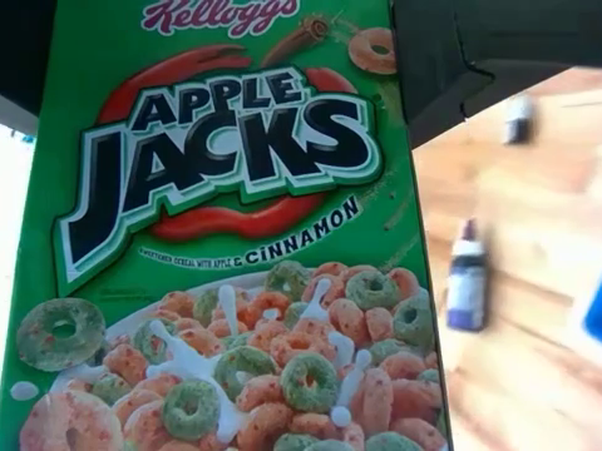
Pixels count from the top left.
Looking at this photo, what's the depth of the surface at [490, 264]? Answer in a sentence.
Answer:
The surface at [490, 264] appears at a camera distance of 452 millimeters.
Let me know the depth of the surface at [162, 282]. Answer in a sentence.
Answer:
From the look of it, the surface at [162, 282] is 66 millimeters from the camera.
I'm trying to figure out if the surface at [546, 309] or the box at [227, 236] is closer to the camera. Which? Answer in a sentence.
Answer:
Measured from the camera, the closer of the surface at [546, 309] and the box at [227, 236] is the box at [227, 236].
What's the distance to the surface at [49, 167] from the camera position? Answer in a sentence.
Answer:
Looking through the camera, the surface at [49, 167] is about 68 millimeters away.
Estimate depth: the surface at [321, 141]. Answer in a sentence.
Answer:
The distance from the camera to the surface at [321, 141] comes out to 73 millimeters.
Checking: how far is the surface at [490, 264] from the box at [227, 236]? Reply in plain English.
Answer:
Straight-line distance, the surface at [490, 264] to the box at [227, 236]: 442 millimeters.
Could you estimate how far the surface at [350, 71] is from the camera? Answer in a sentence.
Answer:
Seen from the camera, the surface at [350, 71] lies at a depth of 77 millimeters.
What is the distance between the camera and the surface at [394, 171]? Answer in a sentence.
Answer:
The depth of the surface at [394, 171] is 74 millimeters.
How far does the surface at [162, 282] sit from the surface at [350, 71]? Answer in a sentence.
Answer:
The distance separating the surface at [350, 71] and the surface at [162, 282] is roughly 51 millimeters.
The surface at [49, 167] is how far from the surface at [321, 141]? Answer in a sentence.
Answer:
The distance from the surface at [321, 141] to the surface at [49, 167] is 48 millimeters.
